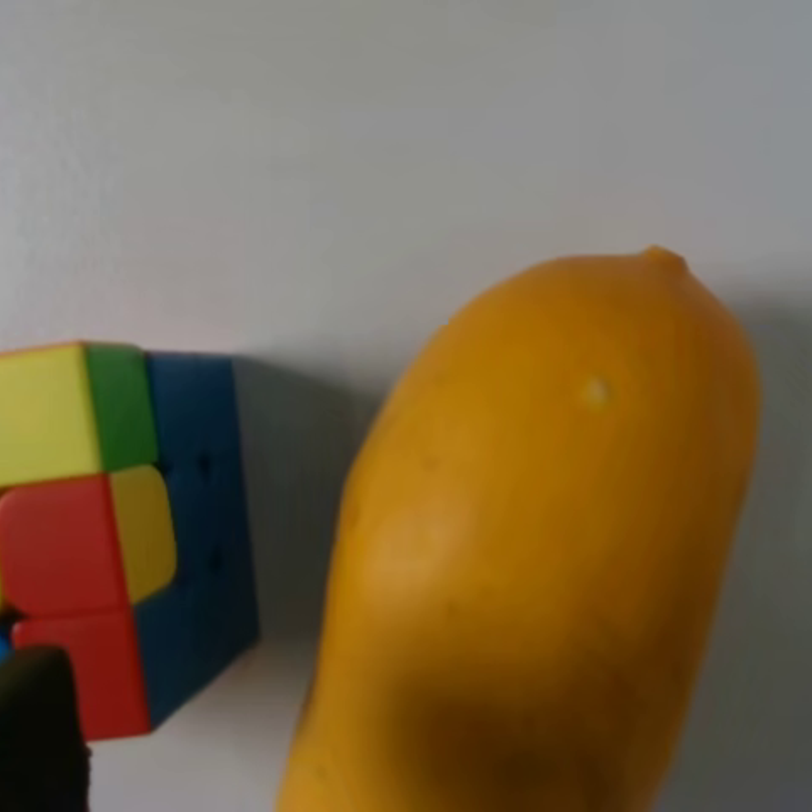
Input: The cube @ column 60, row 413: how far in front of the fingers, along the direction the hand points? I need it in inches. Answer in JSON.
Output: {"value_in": 1.2}
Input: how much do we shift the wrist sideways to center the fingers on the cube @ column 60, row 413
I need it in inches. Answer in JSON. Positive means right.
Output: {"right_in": -2.2}
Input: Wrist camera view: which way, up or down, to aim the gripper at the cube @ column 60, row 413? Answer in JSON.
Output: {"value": "up"}
